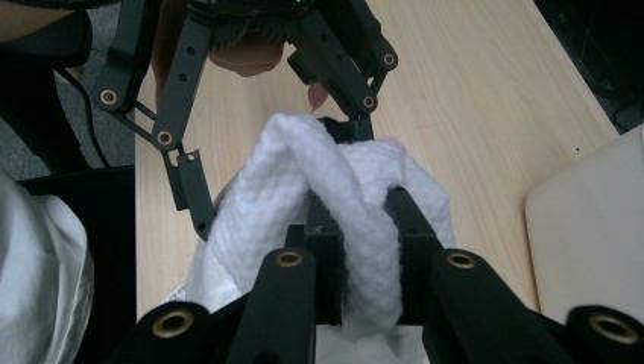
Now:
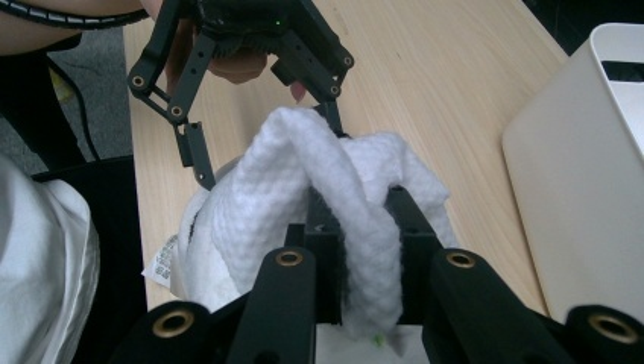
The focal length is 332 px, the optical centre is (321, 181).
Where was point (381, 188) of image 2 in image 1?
moved
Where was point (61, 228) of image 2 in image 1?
[56, 257]
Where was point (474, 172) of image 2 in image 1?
[492, 237]
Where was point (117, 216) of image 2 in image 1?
[116, 240]
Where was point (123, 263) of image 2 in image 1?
[118, 292]
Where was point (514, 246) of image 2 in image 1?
hidden
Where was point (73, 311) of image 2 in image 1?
[62, 351]
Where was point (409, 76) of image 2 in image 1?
[433, 121]
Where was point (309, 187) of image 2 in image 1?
moved
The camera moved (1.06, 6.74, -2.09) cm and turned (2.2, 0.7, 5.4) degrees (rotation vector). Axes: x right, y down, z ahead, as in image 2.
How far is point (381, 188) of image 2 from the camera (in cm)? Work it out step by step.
Same point in image 1: it moved, so can't triangulate
Estimated depth ≈ 9.0 cm
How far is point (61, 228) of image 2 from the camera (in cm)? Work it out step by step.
Same point in image 1: (56, 257)
Lens distortion: small
Without the rotation = (56, 257) rotated by (-2.2, -0.7, -5.4) degrees = (55, 297)
Parallax in y = 297 − 228 = 69 px
Pixels from centre = 297 − 181 = 116 px
Depth = (focal length × move down − pixels from centre × move ahead) / parallax = (332 × 6.74 − 116 × (-2.09)) / 69 = (2237.68 − (-242.44)) / 69 = 2480.12 / 69 = 35.9 cm
